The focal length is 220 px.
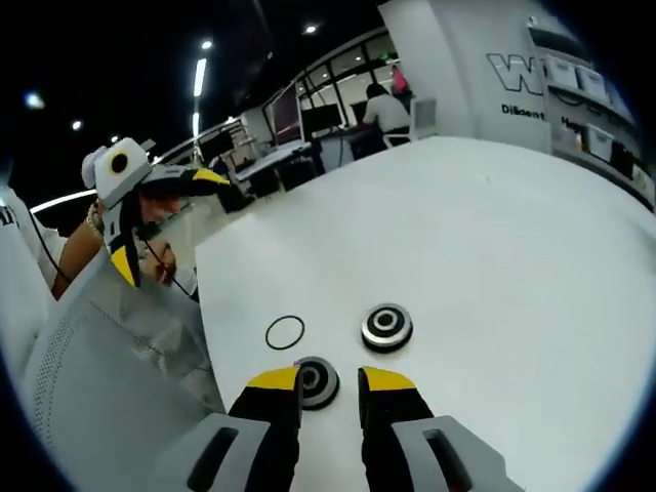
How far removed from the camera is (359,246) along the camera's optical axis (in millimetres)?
295

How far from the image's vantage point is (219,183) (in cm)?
19.0

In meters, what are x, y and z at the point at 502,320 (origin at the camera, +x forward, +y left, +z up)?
(0.143, -0.154, -0.054)

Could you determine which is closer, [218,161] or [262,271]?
[262,271]

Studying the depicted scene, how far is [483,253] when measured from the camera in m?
0.212

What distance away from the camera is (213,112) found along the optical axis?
3.619 m

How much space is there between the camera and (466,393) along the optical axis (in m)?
0.112

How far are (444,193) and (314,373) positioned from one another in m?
0.376

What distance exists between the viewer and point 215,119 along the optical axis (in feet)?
12.461

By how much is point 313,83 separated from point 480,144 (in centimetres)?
444.7

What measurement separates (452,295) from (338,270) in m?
0.138

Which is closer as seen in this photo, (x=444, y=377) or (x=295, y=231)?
(x=444, y=377)

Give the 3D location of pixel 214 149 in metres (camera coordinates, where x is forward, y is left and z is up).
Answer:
(2.879, 1.927, 1.848)

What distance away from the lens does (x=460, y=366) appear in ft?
0.428

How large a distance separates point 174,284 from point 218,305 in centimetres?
54.4

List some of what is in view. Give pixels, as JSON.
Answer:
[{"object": "loose black rubber ring", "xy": [284, 333]}]

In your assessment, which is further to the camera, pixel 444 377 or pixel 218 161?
pixel 218 161

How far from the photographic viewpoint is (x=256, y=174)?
24.22 inches
